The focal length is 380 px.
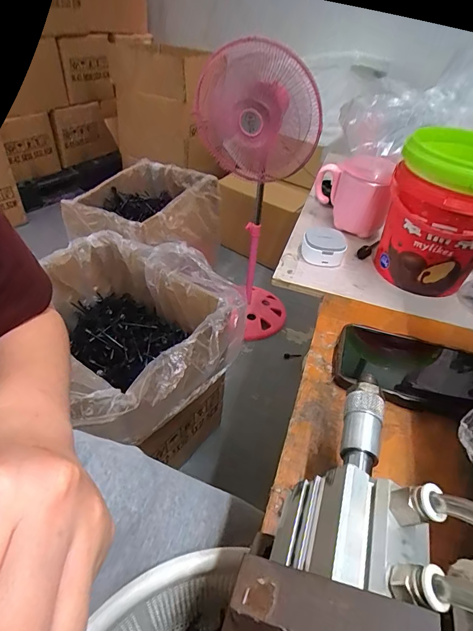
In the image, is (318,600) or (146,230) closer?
(318,600)

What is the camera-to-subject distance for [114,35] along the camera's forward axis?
1972 millimetres

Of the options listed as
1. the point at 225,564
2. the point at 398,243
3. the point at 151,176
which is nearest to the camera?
the point at 225,564

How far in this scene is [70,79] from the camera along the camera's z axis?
210.0 cm

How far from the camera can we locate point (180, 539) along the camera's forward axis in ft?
1.295

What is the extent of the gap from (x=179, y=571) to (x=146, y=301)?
2.214 feet

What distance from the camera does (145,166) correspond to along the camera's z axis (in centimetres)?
142.0

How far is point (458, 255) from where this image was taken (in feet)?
1.304

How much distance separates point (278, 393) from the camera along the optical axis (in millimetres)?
1138

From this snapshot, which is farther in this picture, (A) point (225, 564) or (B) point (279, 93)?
(B) point (279, 93)

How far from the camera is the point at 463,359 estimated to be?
48.8cm

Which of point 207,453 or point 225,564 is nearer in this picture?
point 225,564

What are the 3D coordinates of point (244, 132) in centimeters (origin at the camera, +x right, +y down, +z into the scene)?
(2.0, -47.5, 97.5)

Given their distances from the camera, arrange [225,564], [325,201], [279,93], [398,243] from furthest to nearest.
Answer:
[279,93] > [325,201] > [398,243] > [225,564]

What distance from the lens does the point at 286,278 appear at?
1.490 ft

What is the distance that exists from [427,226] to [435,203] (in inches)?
1.06

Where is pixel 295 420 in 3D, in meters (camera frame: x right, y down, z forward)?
(0.048, 0.085, 0.304)

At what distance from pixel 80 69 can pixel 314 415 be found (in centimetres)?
245.1

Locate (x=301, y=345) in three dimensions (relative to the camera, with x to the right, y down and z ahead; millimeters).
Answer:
(234, 107, 1355)

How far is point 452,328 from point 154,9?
100.54 inches

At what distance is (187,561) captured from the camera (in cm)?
37.9

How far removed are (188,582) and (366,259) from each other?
423mm

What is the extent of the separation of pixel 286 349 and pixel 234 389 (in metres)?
0.277
